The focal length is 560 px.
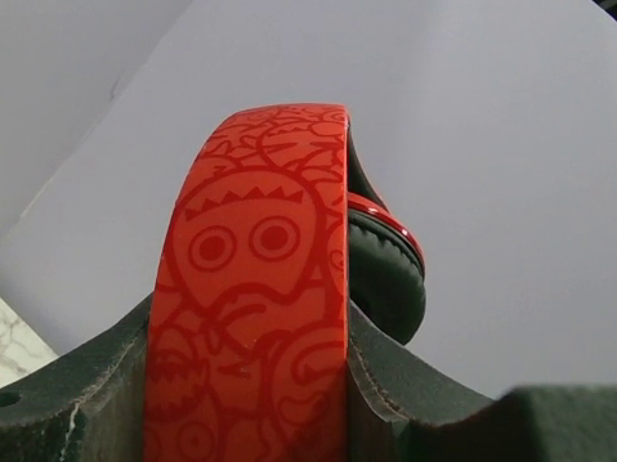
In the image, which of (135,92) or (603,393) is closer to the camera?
(603,393)

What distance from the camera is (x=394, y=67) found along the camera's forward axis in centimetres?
78.6

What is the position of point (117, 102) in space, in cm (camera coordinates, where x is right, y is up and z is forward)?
(-30.5, 20.5, 86.8)

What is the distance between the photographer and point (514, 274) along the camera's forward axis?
2.642 ft

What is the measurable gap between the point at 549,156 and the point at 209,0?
1.751 ft

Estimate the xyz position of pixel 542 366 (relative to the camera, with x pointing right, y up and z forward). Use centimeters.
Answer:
(33.5, -19.4, 82.0)

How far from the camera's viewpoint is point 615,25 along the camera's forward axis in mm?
730

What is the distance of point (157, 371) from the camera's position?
3.99 inches

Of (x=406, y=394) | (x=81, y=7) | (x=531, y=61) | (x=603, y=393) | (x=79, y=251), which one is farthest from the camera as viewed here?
(x=79, y=251)

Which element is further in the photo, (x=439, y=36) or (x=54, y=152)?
(x=54, y=152)

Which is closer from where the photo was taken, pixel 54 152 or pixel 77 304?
pixel 54 152

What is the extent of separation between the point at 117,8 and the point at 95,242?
0.39 metres

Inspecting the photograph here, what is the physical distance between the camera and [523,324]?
2.675 feet

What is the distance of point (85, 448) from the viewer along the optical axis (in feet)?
0.23

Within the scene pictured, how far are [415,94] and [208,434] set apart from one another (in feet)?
2.44

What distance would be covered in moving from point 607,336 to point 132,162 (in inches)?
29.55

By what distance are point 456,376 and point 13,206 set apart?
2.450ft

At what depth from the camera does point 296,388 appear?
0.10 meters

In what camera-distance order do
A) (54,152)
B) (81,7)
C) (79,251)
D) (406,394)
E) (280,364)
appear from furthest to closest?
1. (79,251)
2. (54,152)
3. (81,7)
4. (280,364)
5. (406,394)

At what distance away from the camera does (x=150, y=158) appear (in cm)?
87.6

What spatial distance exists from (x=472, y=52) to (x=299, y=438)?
75.7 centimetres

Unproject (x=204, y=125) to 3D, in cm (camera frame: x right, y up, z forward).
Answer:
(-16.2, 16.3, 85.1)

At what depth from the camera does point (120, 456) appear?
0.278ft
